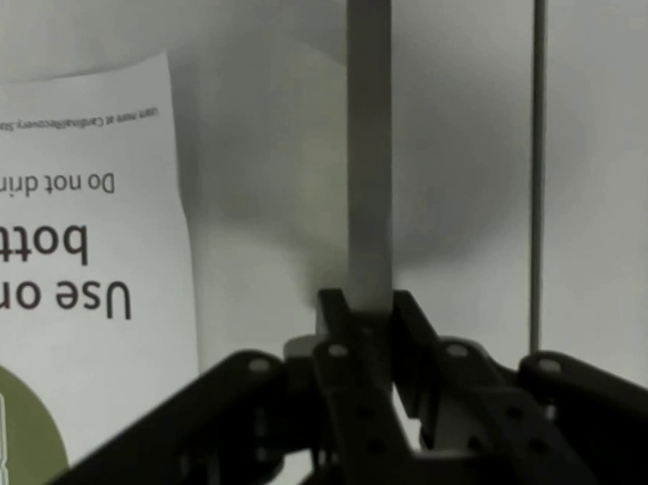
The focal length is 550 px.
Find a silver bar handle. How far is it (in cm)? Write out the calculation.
Location: (370, 159)
Opposite edges: (347, 153), (392, 153)
Size in pixels = 392 - 347 = 45 px
Physical size ~ 1.2 cm
Distance from the camera = focal length * physical size / size in pixels = 550 * 1.2 / 45 = 14.7 cm
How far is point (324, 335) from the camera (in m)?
0.15
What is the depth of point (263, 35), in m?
0.19
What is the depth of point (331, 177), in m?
0.19
